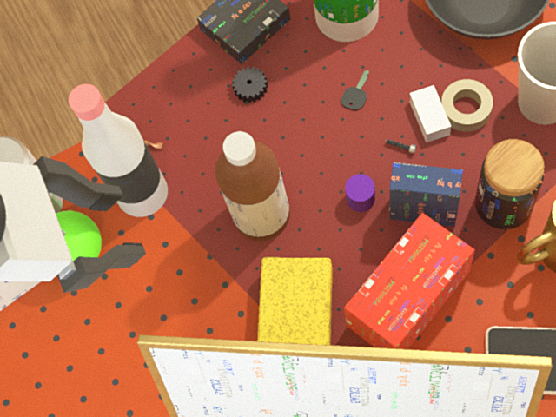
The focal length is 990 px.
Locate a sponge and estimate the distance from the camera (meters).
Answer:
[295, 301], 1.030 meters

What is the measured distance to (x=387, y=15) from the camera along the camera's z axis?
118.7 centimetres

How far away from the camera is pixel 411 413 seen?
35.69 inches

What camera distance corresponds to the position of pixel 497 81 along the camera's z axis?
1.140 m

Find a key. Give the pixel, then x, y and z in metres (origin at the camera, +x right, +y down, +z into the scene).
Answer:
(355, 95), at (0.090, -0.132, 1.149)

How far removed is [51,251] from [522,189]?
478 mm

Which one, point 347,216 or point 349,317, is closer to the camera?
point 349,317

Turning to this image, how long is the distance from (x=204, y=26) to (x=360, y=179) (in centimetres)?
27.7

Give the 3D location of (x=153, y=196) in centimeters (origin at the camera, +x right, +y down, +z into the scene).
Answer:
(-13.8, -1.3, 109.4)

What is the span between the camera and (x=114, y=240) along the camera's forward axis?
111.8 cm

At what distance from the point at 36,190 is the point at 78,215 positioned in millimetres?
323

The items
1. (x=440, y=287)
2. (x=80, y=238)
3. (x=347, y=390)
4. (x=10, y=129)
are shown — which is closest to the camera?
(x=347, y=390)

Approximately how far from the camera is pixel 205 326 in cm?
107.0

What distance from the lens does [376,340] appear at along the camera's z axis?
1004 millimetres

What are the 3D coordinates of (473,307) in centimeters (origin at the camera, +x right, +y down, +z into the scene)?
(20.7, 10.5, 104.5)

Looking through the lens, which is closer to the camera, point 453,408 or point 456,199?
point 453,408

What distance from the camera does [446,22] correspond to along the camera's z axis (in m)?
1.151

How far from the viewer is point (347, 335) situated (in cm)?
104.9

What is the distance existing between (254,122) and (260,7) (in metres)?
0.141
